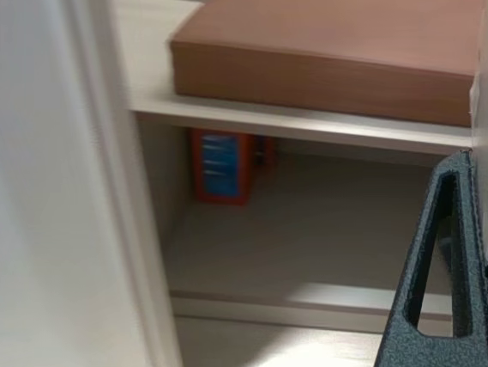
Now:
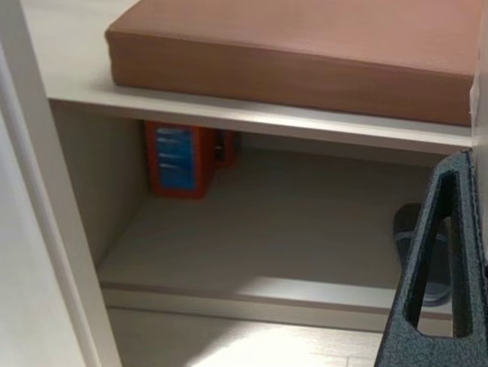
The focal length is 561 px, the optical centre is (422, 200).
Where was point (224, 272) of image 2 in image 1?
[273, 279]
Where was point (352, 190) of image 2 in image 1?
[392, 195]
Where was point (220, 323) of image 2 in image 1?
[271, 330]
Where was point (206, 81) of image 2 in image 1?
[267, 90]
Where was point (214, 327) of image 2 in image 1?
[266, 334]
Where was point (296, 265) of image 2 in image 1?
[343, 270]
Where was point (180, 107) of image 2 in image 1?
[242, 116]
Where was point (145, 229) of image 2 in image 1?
[192, 235]
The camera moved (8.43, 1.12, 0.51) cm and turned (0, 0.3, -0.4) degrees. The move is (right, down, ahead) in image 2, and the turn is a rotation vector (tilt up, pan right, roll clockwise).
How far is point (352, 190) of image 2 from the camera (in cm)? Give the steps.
In image 1: (392, 195)
Lens distortion: small
Corrected for the turn = (392, 195) rotated by (0, -0.3, 0.4) degrees = (389, 195)
Disparity in x = 389 - 352 = 37 px
Pixels from centre = 389 - 422 = -33 px
Depth = (focal length * move right - pixels from centre * move ahead) / disparity = (561 * 8.43 - (-33) * 0.51) / 37 = (4729.23 - (-16.83)) / 37 = 4746.06 / 37 = 128.3 cm
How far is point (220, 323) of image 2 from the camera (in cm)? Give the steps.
In image 1: (271, 330)
Lens distortion: small
Corrected for the turn = (271, 330) rotated by (0, -0.3, 0.4) degrees = (267, 329)
Disparity in x = 267 - 220 = 47 px
Pixels from centre = 267 - 422 = -155 px
Depth = (focal length * move right - pixels from centre * move ahead) / disparity = (561 * 8.43 - (-155) * 0.51) / 47 = (4729.23 - (-79.05)) / 47 = 4808.28 / 47 = 102.3 cm
